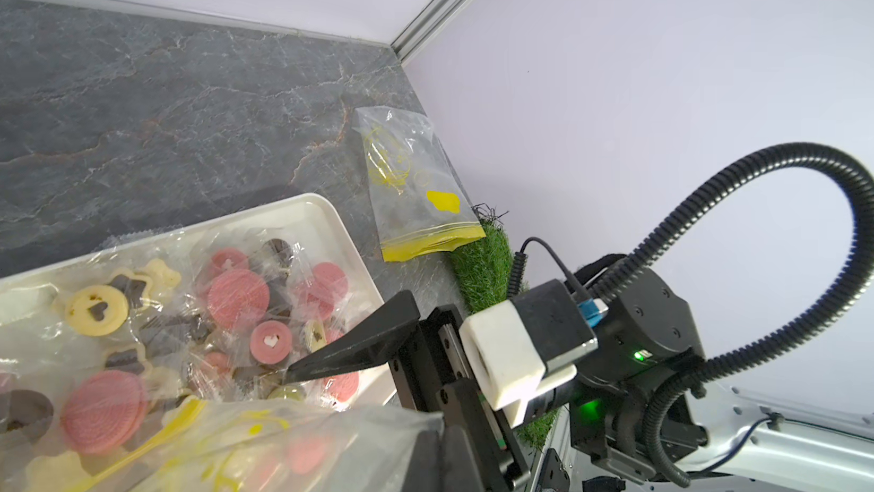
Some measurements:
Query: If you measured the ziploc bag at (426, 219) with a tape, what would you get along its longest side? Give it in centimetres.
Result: 20.1
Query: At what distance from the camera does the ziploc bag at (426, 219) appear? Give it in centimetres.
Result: 48.3
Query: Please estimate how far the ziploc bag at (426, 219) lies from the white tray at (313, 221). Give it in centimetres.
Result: 15.0
